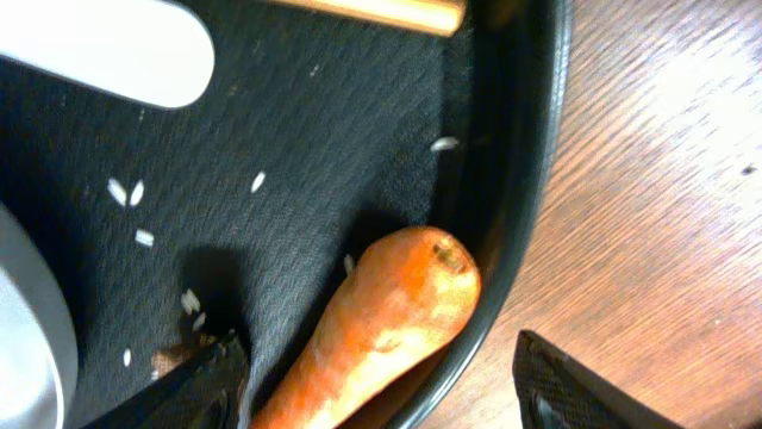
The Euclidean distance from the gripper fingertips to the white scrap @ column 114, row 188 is 0.091 meters.
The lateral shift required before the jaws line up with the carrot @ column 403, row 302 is 0.006 meters right.
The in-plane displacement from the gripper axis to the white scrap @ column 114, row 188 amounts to 0.079 meters left and 0.029 meters up.
